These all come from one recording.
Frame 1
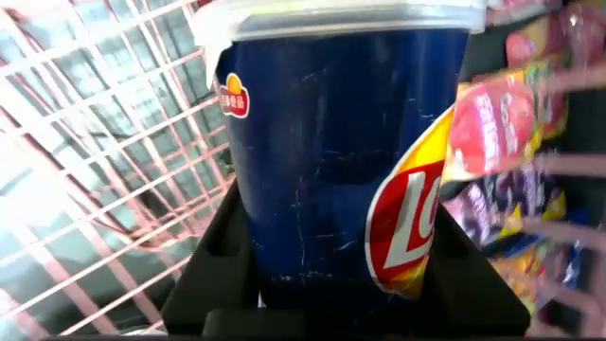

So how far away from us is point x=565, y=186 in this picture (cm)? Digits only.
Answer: 45.3
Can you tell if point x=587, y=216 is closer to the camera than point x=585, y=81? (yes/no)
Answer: No.
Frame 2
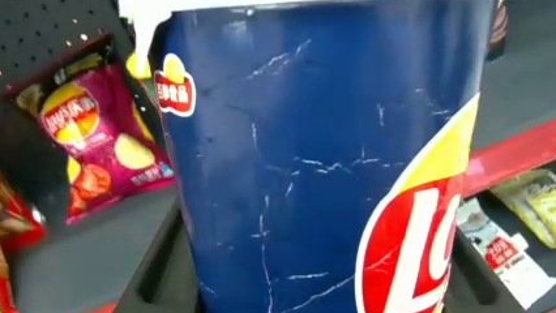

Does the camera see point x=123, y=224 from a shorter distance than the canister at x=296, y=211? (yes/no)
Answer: No.
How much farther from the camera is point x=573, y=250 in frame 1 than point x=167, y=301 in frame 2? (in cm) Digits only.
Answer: 41.5
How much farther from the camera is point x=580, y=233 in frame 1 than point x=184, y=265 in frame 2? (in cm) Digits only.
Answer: 39.8
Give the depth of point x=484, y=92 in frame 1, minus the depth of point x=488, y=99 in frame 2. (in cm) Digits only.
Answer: -17.8
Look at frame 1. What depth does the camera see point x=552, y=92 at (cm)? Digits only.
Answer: 39.4
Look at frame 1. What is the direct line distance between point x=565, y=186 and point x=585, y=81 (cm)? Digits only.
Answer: 15.0
